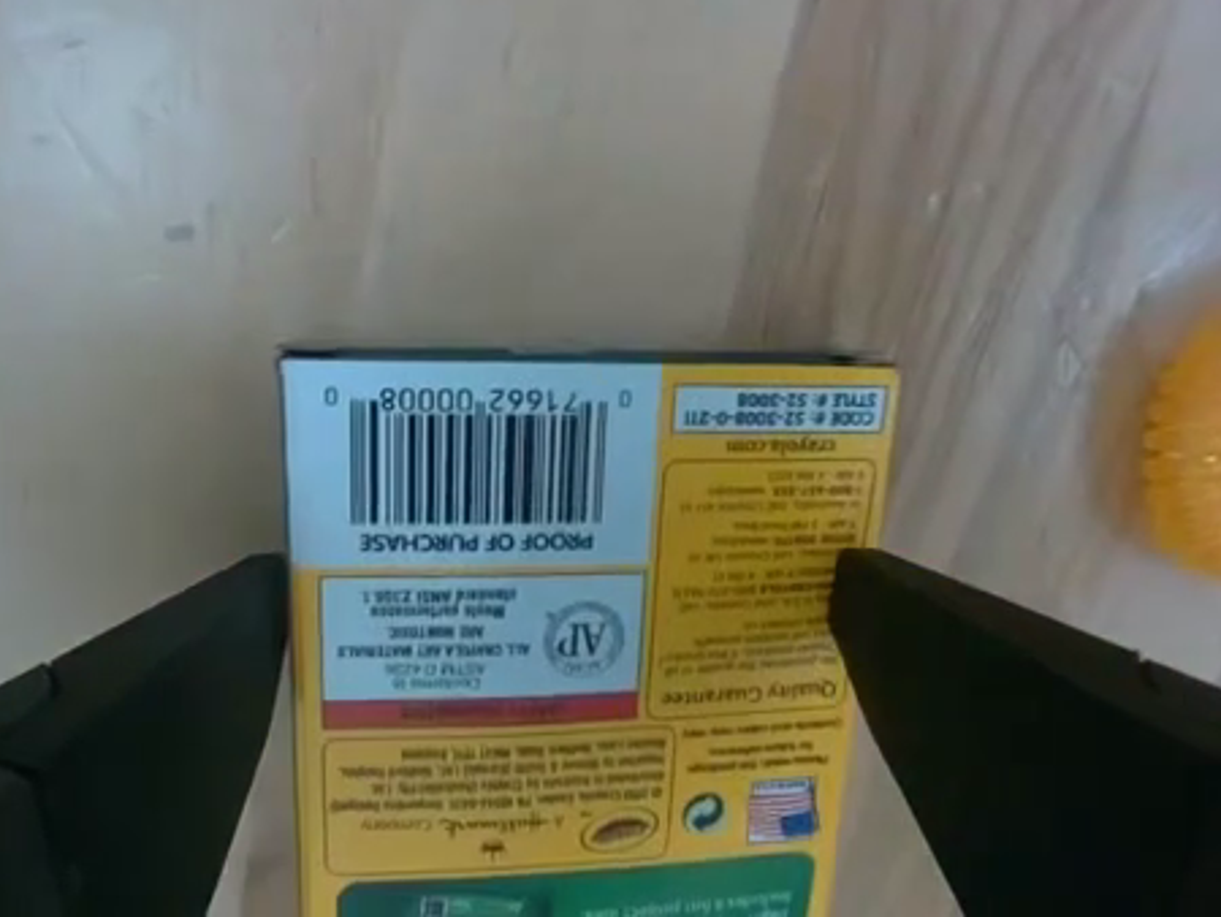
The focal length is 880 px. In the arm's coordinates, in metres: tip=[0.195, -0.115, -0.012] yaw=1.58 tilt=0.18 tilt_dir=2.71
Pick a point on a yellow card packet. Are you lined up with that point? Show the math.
Yellow card packet: pixel (568, 527)
Going straight down, the gripper lands at: (575, 590)
Gap right in the picture ≈ -0.003 m
Gap up in the picture ≈ 0.011 m
Picture right, in the arm's axes = (cos(yaw), sin(yaw)) = (cos(1.58), sin(1.58)) = (-0.009, 1.000)
Picture up, in the arm's axes = (-sin(yaw), cos(yaw)) = (-1.000, -0.009)
Move = gap right * picture right + gap up * picture up = -0.003 * (-0.009, 1.000) + 0.011 * (-1.000, -0.009) = (-0.011, -0.003) m
Target = tip + move = (0.195, -0.115) + (-0.011, -0.003) = (0.184, -0.118) m
Length of the move = sqrt((-0.011)^2 + (-0.003)^2) = 0.011 m
Lined up (within 0.02 m)? 0.011 < 0.02, so yes
